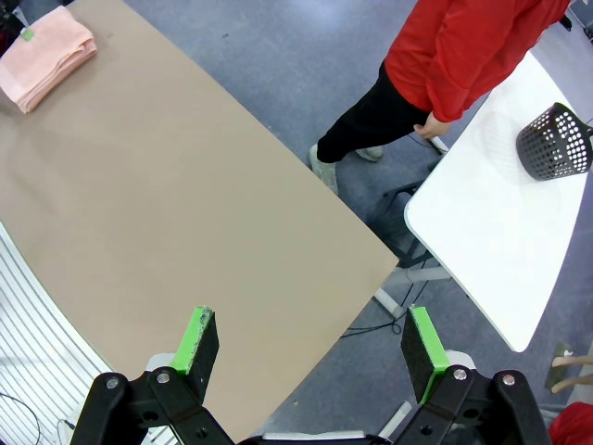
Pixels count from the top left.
Depth order question: does the spot at pixel x=133, y=41 come after the spot at pixel x=387, y=303 going away from the camera? (Y/N) N
Quick one: depth of the spot at pixel x=383, y=88? 0.97 m
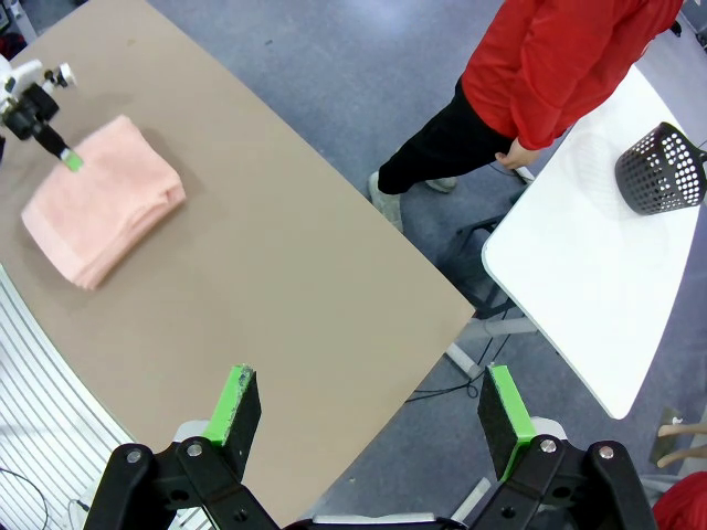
Quick one: depth of the spot at pixel x=199, y=106? 0.70 m
